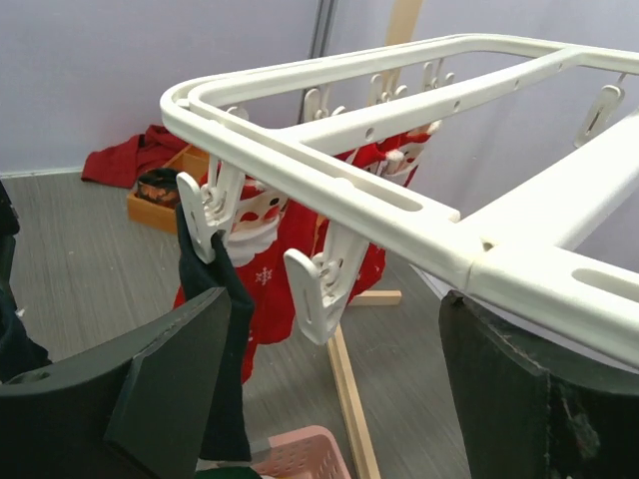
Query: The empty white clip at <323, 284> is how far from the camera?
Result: 15.4 cm
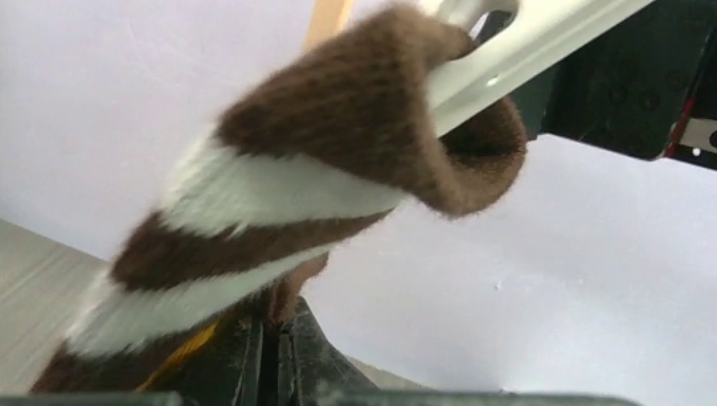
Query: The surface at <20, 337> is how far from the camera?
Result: 51.6 cm
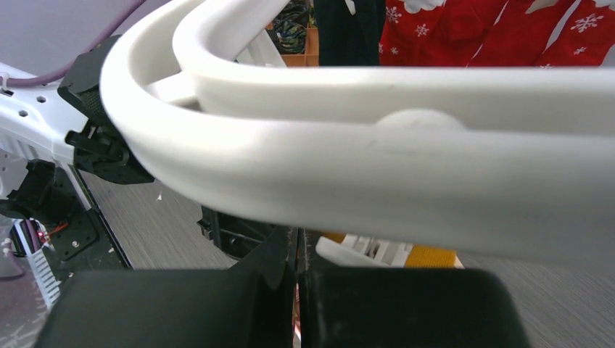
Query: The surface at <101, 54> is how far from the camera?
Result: 22.0 cm
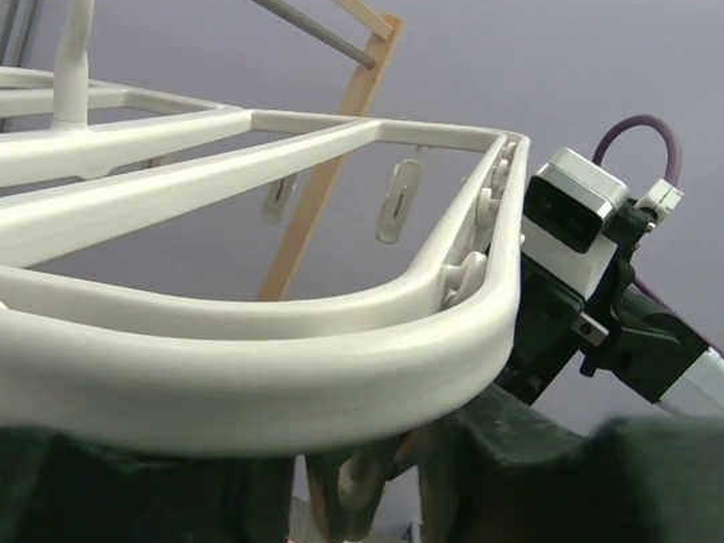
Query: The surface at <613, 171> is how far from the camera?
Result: 71.7 cm
